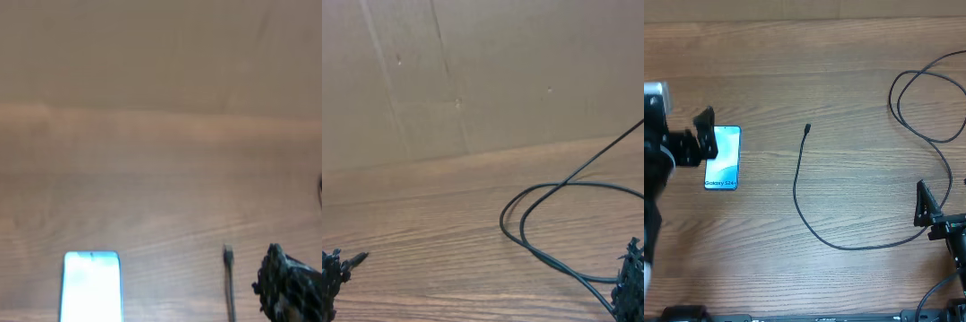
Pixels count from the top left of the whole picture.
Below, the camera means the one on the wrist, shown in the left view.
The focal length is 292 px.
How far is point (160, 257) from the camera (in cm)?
41.2
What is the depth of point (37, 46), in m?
0.487
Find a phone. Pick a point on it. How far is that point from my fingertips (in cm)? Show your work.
Where the fingertips would meet: pixel (124, 264), depth ≈ 9.5 cm
Phone: pixel (91, 288), depth ≈ 36.6 cm
Forward = object depth - fingertip depth = 36.6 - 9.5 = 27.1 cm
Right of the fingertips ≈ -4.5 cm
Down from the fingertips ≈ 12.7 cm
Straight-line distance = √(forward² + right² + down²) = √(27.1² + (-4.5)² + 12.7²) = 30.3 cm
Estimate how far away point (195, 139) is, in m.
0.567
